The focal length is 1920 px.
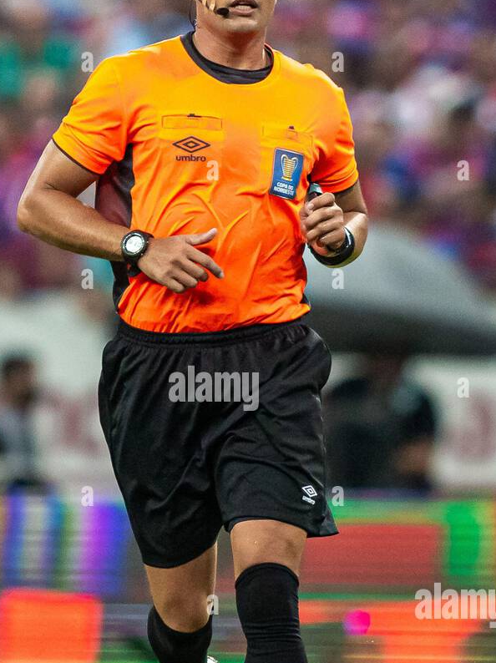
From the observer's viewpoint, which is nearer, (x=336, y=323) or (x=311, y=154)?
(x=311, y=154)

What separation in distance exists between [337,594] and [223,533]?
31.8 inches

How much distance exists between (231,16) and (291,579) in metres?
1.63

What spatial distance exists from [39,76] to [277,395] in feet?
32.4

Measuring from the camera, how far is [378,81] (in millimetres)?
14868

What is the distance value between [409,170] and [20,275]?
3.04 meters

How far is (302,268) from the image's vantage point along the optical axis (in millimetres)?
5649

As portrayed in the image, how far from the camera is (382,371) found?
12.3m

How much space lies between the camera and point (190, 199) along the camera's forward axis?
5500 millimetres

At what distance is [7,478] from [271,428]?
705 cm

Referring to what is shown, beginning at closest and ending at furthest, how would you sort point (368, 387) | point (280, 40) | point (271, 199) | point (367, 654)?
1. point (271, 199)
2. point (367, 654)
3. point (368, 387)
4. point (280, 40)

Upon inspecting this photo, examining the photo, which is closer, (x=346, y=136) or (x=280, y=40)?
(x=346, y=136)

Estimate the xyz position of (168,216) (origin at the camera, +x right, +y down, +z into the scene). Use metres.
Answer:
(-0.23, -0.33, 5.51)

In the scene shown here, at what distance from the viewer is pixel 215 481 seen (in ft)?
18.0

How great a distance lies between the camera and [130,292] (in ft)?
18.5

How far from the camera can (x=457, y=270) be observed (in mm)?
12907

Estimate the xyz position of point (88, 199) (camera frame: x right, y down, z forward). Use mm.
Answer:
(-903, -746, 10888)

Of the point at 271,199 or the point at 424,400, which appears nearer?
the point at 271,199

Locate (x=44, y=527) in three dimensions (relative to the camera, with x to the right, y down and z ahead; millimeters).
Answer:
(-1024, 985, 9634)

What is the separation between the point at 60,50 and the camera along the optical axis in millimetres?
15246

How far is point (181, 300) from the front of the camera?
5.53 metres

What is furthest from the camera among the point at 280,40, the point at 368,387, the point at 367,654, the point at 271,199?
the point at 280,40

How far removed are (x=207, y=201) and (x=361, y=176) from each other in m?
8.49
